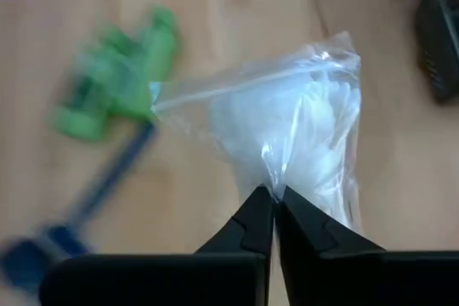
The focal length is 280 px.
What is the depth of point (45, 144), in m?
0.235
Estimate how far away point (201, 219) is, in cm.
20.9
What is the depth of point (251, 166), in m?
0.119
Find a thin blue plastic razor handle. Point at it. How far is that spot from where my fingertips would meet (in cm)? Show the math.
Where the fingertips would meet: at (278, 199), depth ≈ 10.9 cm
Thin blue plastic razor handle: at (98, 194), depth ≈ 21.8 cm
Ahead = object depth − fingertip depth = 21.8 − 10.9 = 10.9 cm
Right of the fingertips ≈ -13.2 cm
Down from the fingertips ≈ 1.5 cm
Distance = √(ahead² + right² + down²) = √(10.9² + (-13.2)² + 1.5²) = 17.2 cm
